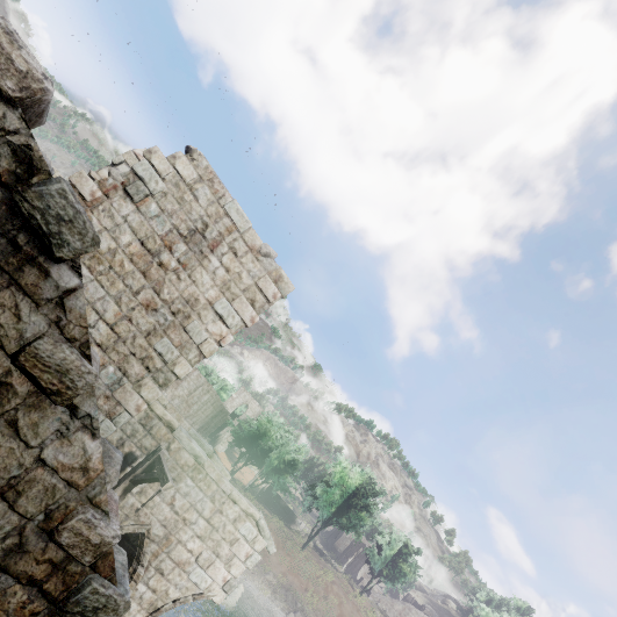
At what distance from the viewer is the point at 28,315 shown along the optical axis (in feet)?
11.4

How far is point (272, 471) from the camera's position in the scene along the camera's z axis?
1838 inches

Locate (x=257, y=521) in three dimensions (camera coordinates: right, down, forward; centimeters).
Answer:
(-153, 624, 1049)

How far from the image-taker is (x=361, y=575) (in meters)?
58.9

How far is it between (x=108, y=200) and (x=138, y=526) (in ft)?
26.3

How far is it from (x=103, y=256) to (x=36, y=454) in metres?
5.49

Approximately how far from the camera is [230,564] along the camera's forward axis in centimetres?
1009

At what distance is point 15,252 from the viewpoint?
3384 mm

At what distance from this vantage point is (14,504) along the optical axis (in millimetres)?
3525

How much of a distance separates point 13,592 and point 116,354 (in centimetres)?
508

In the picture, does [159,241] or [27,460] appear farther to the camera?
[159,241]

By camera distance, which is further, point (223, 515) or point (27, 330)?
point (223, 515)

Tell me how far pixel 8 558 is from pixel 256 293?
6.89m

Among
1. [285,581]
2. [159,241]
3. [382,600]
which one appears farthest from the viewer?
[382,600]

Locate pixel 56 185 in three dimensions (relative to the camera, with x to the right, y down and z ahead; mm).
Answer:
(-2356, -1138, 3455)

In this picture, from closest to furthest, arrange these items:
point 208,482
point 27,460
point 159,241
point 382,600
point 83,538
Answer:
point 27,460
point 83,538
point 159,241
point 208,482
point 382,600

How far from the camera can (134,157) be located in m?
12.1

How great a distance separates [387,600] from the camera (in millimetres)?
50487

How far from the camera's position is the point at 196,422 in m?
39.5

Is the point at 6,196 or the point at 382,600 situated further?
the point at 382,600

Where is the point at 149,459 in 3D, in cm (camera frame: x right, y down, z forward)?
(-365, 345, 817)

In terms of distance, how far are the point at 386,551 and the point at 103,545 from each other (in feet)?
172

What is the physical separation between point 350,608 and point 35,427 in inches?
1917
